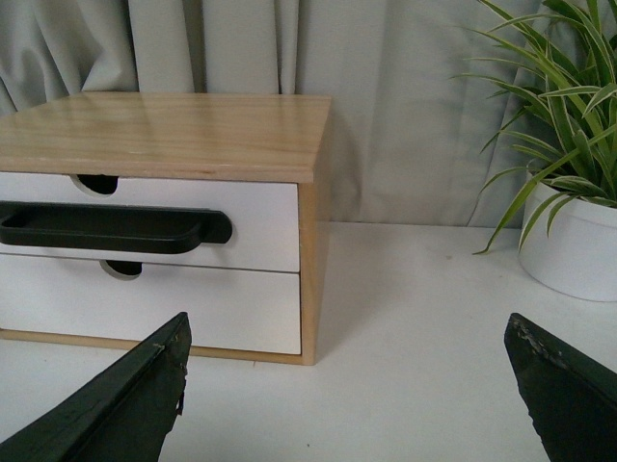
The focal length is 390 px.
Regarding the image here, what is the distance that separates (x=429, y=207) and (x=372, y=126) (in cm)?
16.5

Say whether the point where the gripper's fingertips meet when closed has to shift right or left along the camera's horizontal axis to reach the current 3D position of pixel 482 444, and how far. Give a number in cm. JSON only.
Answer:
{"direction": "right", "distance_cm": 13.7}

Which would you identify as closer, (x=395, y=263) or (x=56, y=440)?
(x=56, y=440)

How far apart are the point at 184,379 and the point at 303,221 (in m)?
0.204

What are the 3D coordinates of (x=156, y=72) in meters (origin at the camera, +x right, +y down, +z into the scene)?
(-0.210, -0.225, 0.525)

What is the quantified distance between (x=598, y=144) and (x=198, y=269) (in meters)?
0.450

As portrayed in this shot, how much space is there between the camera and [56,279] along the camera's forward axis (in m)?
0.357

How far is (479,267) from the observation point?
532mm

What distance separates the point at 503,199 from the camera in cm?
59.2

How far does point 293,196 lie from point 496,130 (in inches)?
15.45

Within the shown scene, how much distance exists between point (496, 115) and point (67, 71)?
59.5 cm

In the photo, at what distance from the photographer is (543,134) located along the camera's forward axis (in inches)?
19.66

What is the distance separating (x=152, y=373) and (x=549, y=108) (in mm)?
501

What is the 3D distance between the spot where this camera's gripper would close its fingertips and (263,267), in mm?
225

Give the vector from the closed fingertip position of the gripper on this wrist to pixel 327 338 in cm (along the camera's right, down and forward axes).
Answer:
(1.2, 9.0, 31.8)

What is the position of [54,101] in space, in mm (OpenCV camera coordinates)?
(-338, -179, 505)

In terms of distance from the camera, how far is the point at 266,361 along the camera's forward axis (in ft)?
1.274

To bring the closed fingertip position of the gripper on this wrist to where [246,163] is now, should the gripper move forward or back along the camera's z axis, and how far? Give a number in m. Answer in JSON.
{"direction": "forward", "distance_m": 0.186}

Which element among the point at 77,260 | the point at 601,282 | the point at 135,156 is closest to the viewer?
the point at 135,156

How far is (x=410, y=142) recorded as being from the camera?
0.558 meters

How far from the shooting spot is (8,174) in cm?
30.8

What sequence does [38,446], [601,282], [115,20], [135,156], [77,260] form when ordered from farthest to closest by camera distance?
1. [115,20]
2. [601,282]
3. [77,260]
4. [135,156]
5. [38,446]

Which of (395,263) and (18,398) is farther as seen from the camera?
(395,263)

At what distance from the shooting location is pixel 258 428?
0.329 metres

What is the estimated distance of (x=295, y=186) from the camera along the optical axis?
280mm

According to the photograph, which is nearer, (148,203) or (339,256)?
(148,203)

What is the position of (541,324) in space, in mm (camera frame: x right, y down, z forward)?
(268, 103, 438)
